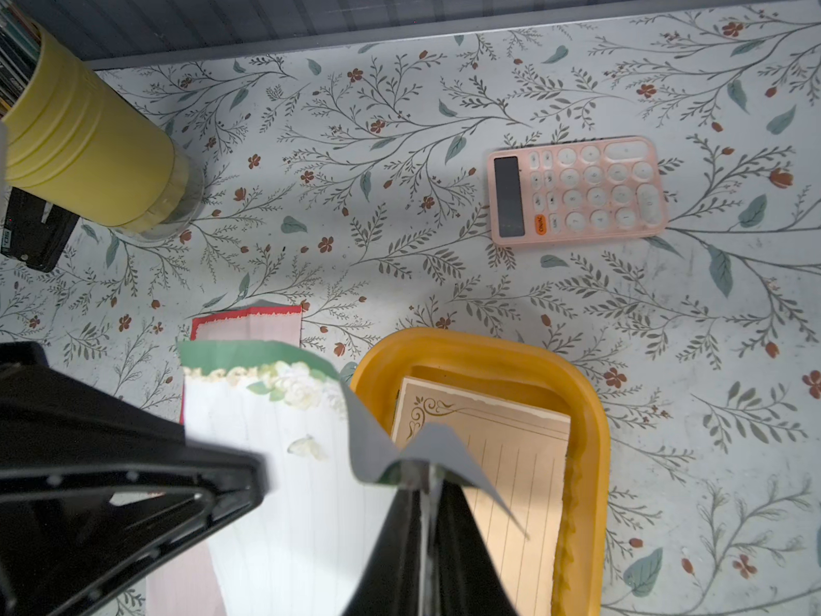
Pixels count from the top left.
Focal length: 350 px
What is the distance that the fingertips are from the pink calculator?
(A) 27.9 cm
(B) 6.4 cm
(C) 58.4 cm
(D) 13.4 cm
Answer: A
